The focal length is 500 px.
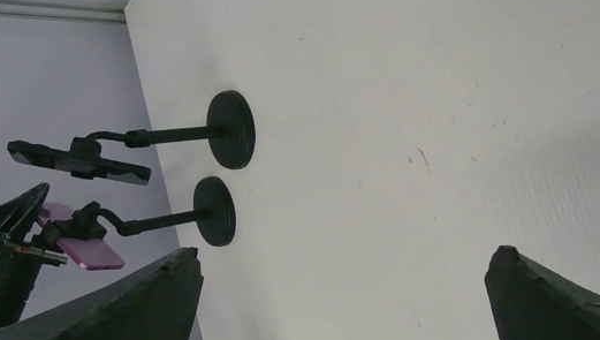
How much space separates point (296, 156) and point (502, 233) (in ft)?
0.949

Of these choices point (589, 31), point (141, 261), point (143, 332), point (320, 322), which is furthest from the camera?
point (141, 261)

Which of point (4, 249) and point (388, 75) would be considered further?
point (4, 249)

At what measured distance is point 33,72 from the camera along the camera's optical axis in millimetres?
937

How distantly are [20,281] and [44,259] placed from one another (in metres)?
0.038

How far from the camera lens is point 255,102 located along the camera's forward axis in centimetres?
68.4

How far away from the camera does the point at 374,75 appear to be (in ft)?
1.634

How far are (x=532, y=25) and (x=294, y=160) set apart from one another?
0.336 meters

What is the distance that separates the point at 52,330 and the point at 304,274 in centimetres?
56.6

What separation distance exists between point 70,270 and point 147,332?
2.925 feet

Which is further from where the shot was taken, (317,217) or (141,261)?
(141,261)

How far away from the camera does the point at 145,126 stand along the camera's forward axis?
101.7 cm

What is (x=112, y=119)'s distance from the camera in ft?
3.254

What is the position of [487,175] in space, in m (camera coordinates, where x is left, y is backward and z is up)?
(-0.159, -0.407, -0.005)

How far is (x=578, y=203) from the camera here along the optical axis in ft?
1.141

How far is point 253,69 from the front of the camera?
0.674 metres

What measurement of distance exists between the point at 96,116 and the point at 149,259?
0.285 m

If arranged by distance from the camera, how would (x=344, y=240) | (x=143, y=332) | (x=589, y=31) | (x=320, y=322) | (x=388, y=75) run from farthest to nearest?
(x=320, y=322), (x=344, y=240), (x=388, y=75), (x=589, y=31), (x=143, y=332)

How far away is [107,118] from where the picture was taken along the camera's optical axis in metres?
0.987

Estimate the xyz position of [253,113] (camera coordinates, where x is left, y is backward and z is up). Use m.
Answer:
(0.060, -0.688, 0.076)

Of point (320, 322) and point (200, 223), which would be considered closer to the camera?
point (320, 322)

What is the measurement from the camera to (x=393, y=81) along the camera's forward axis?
1.574ft

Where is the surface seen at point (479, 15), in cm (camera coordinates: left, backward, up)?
(-14.6, -39.7, 12.6)
